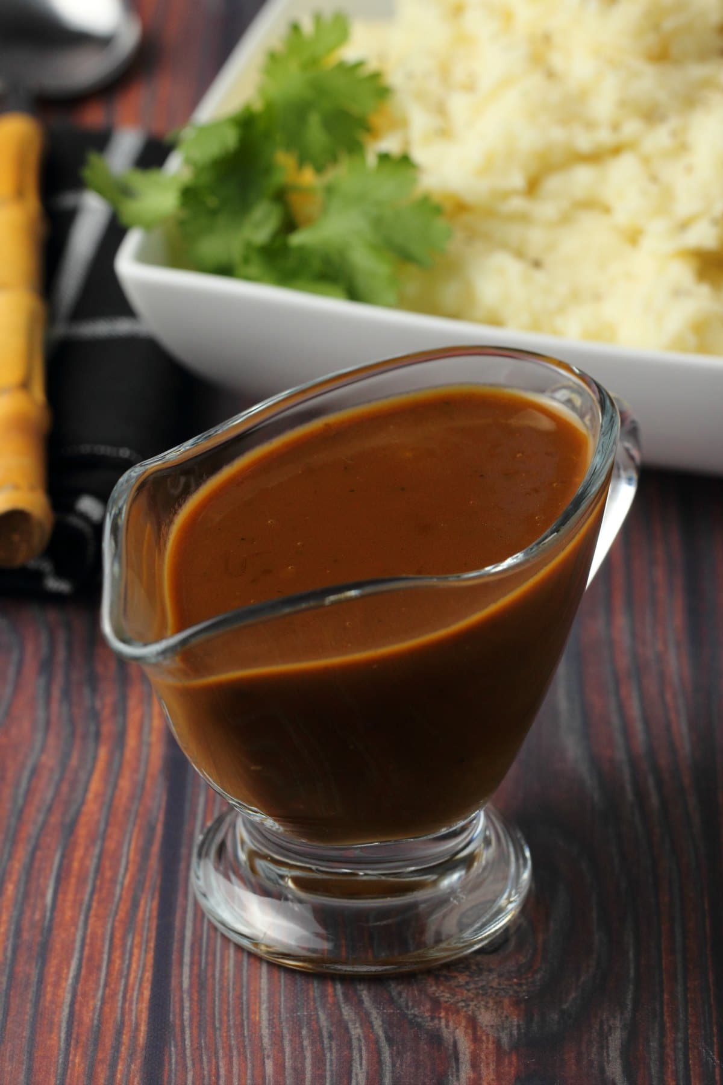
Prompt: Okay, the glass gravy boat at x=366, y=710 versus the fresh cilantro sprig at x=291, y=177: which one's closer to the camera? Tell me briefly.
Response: The glass gravy boat, I think.

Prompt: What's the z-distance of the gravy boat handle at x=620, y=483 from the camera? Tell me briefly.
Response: 38.6 cm.

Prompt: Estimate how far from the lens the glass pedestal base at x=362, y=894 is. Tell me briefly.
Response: Approximately 37.9 cm.

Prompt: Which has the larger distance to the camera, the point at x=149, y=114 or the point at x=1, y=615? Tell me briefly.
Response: The more distant is the point at x=149, y=114.

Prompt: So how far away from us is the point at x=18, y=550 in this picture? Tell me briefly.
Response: 44.4 cm from the camera.

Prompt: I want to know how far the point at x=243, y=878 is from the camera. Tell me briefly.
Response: It's about 38.8 cm away.

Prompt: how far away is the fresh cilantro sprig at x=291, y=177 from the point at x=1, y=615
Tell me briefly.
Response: I'd say 15.5 cm.

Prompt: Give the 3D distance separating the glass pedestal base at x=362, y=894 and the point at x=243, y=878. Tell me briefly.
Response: approx 2.6 cm

